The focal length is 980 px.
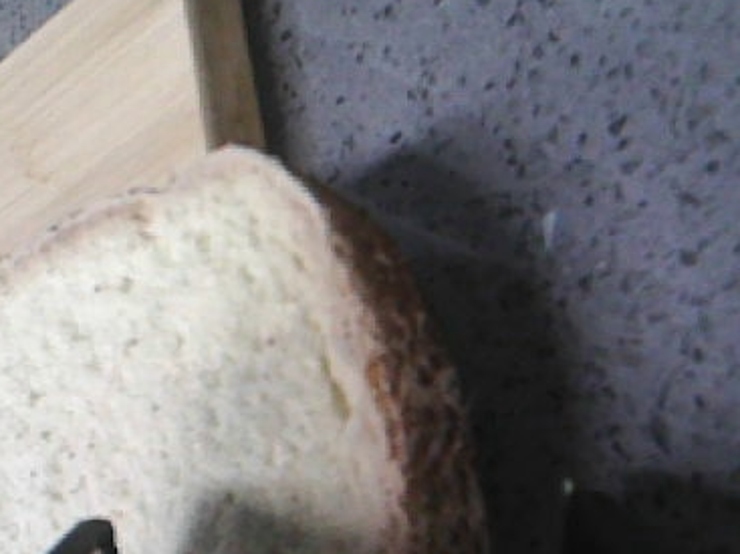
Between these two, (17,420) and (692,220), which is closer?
(692,220)

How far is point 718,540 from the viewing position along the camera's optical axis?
12.2 cm

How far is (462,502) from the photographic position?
0.118 metres

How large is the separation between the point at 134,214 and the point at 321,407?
52mm

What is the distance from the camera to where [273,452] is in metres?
0.125

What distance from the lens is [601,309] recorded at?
5.48 inches

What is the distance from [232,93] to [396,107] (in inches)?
1.35

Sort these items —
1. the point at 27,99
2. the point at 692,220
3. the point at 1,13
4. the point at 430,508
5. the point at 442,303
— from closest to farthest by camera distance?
the point at 430,508
the point at 692,220
the point at 442,303
the point at 27,99
the point at 1,13

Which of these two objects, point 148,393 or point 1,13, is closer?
point 148,393

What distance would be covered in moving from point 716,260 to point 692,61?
0.096 ft

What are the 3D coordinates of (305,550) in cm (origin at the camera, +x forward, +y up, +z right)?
(11.8, -3.3, -0.8)

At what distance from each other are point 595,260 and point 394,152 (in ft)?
0.146

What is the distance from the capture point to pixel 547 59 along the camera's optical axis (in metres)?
0.155

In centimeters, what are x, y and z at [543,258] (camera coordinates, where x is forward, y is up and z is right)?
(14.7, 0.3, 2.6)

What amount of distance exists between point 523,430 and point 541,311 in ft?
0.058

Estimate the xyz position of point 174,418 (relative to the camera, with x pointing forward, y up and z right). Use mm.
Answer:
(138, -20, -28)

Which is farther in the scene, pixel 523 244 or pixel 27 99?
pixel 27 99

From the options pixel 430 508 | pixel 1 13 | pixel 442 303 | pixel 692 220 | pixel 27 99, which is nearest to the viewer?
pixel 430 508

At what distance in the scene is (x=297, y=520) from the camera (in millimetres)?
120

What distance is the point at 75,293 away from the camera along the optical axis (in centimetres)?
15.9

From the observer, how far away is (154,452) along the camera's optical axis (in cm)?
13.9

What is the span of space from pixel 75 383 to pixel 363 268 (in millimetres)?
56

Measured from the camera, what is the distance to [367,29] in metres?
0.181
